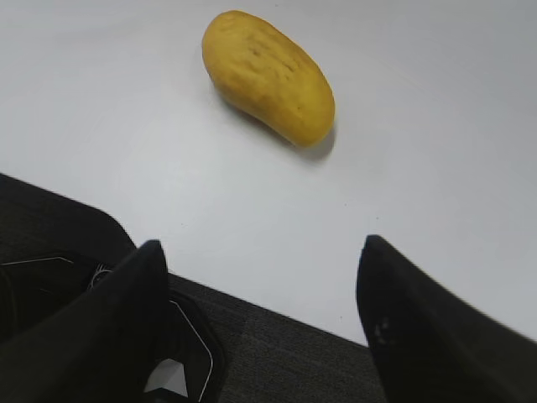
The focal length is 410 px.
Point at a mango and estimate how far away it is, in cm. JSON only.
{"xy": [268, 75], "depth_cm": 26.9}
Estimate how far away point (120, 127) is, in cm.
30.9
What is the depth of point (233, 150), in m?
0.308
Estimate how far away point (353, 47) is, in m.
0.333
